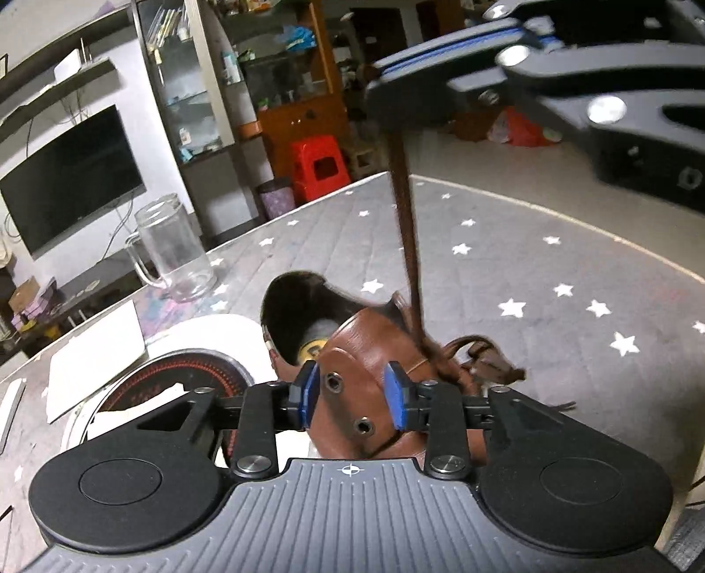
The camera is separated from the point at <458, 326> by 28.6 centimetres.
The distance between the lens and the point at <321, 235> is 48.9 centimetres.
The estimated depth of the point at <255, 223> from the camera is 215.8 centimetres.
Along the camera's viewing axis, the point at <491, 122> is 333.2 centimetres out.
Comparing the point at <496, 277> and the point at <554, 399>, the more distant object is the point at <496, 277>.
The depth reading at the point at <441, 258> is 38.2 centimetres.
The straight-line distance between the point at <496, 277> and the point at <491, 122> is 392.6 centimetres.
